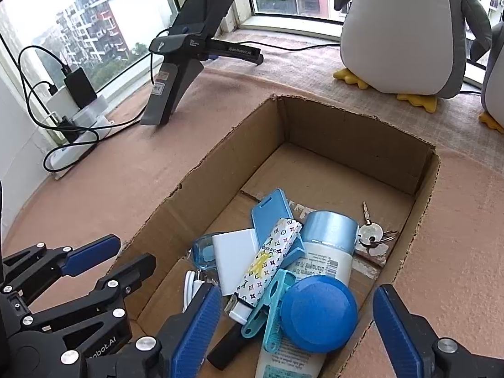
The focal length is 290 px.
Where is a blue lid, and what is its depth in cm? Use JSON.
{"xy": [318, 311], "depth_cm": 16.8}
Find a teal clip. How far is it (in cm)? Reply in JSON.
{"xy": [267, 308], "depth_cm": 18.6}
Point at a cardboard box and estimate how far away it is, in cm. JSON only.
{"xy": [331, 158], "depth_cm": 28.5}
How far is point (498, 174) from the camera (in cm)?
25.8
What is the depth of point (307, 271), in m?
0.196
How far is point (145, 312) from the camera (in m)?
0.226
